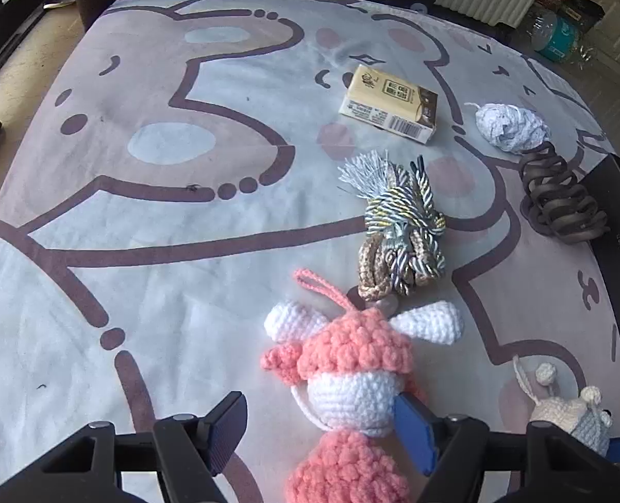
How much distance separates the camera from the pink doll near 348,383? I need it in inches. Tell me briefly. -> The depth of the pink doll near 348,383 is 5.9 inches.
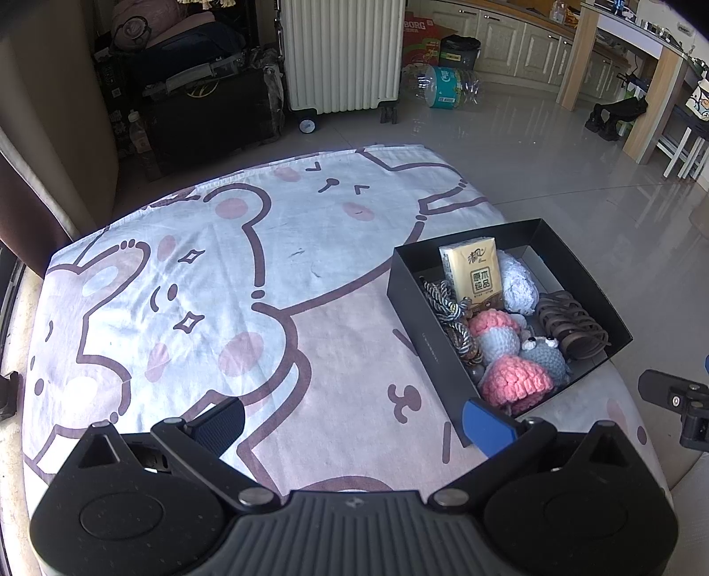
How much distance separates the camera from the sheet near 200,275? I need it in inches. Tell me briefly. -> The depth of the sheet near 200,275 is 14.0 inches.
